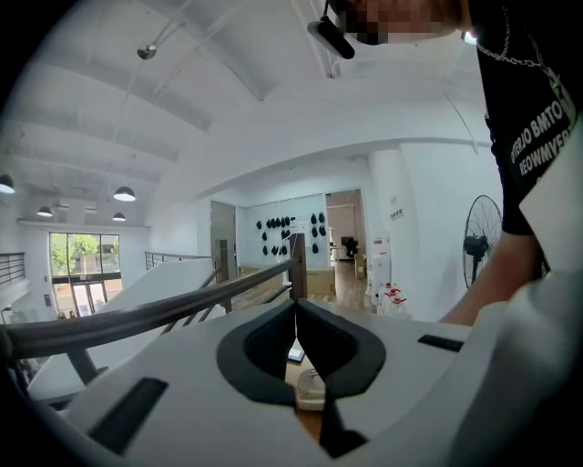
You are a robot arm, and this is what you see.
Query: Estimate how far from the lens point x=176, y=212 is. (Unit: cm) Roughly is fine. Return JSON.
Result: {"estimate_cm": 290}
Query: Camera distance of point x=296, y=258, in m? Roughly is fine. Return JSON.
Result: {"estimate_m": 1.44}
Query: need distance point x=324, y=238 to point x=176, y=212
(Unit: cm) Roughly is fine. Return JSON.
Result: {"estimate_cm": 381}
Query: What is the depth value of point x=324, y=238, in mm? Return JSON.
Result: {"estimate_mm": 3214}
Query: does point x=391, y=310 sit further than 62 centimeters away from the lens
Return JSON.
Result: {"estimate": true}
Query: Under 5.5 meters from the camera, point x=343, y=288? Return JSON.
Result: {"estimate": true}
